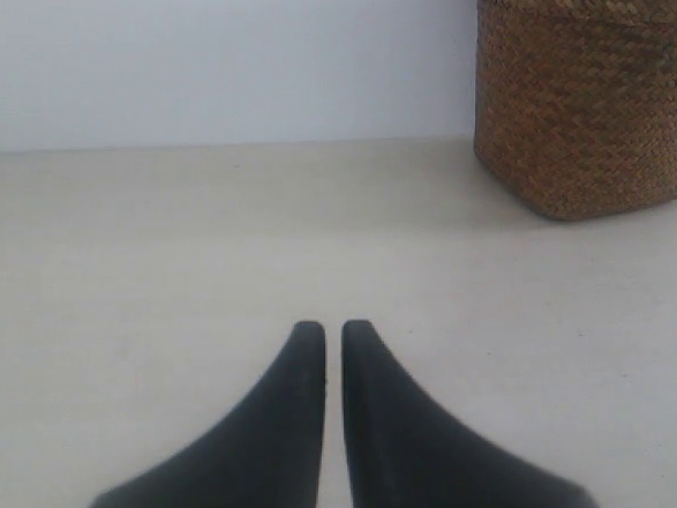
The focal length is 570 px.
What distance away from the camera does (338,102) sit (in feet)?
2.15

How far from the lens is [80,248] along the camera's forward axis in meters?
0.50

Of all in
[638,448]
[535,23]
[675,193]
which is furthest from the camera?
[675,193]

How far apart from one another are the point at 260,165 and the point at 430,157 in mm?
192

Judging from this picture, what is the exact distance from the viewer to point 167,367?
0.38m

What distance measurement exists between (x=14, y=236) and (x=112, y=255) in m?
0.11

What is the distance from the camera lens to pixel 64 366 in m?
0.38

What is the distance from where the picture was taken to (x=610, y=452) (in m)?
0.32

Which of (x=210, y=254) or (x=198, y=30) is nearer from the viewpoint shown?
(x=210, y=254)

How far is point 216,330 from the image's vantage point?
1.328 feet

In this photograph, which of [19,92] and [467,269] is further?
[19,92]

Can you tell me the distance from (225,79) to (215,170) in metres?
0.11

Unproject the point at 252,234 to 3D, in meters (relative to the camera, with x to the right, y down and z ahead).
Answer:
(-0.078, -0.017, 0.509)

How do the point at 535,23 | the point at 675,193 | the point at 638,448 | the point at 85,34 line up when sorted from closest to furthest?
the point at 638,448
the point at 535,23
the point at 675,193
the point at 85,34

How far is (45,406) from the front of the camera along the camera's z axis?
352 millimetres

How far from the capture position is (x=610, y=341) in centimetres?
38.6

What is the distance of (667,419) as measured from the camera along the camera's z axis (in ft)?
1.09

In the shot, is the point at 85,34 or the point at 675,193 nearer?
the point at 675,193

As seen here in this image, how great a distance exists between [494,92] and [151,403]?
38.3cm

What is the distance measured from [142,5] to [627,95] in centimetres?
47.4

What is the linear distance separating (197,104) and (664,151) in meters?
0.48

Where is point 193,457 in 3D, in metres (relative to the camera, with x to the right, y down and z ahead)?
(-0.018, 0.026, 0.073)

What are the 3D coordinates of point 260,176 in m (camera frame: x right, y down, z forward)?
(-0.085, -0.084, 0.608)
